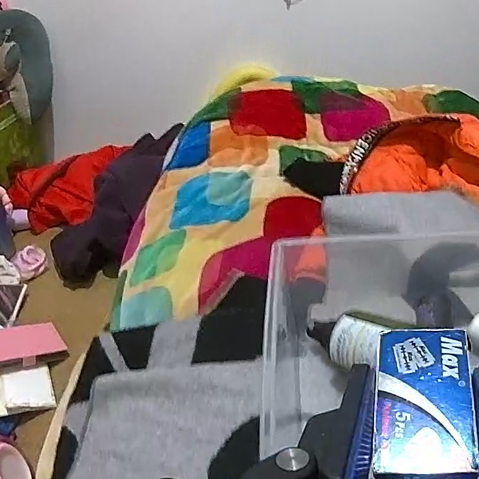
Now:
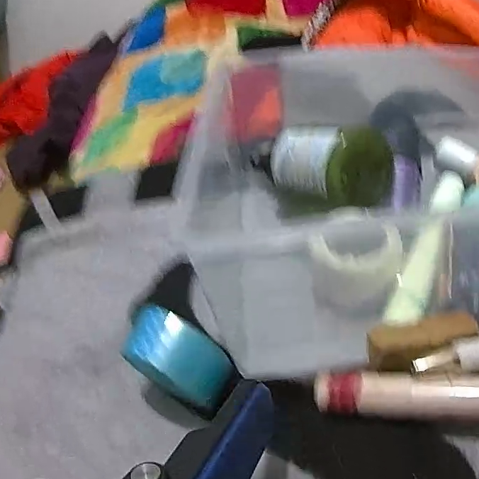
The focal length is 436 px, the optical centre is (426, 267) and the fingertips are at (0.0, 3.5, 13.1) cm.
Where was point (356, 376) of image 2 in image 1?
out of view
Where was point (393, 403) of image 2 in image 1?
out of view
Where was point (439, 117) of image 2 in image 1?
[473, 269]
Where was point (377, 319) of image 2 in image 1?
out of view
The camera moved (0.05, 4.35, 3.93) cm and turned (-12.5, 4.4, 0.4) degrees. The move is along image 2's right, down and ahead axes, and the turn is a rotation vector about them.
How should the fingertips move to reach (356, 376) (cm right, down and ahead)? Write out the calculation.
Match in image 1: out of view, so can't triangulate
Estimated depth ≈ 14.5 cm
Right of the camera = (x - centre x) · depth / focal length = (356 - 426) · 14.5 / 436 = -2.3 cm
Down from the camera = (y - centre y) · depth / focal length = (376 - 267) · 14.5 / 436 = 3.6 cm
From the fingertips = (right, down, depth) - fingertips = (-2.3, 3.6, 14.5) - (0.0, 3.5, 13.1) = (-2.3, 0.1, 1.4) cm
Would the fingertips close on that exact spot? maybe
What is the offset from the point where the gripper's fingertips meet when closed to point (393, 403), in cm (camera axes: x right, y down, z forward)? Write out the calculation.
Match in image 1: out of view, so can't triangulate
Estimated depth ≈ 13.9 cm
Right of the camera ≈ -1.1 cm
Down from the camera ≈ 4.5 cm
From the fingertips = (right, down, depth) - fingertips = (-1.1, 4.5, 13.9) - (0.0, 3.5, 13.1) = (-1.1, 1.0, 0.8) cm
Would the fingertips close on that exact spot? maybe
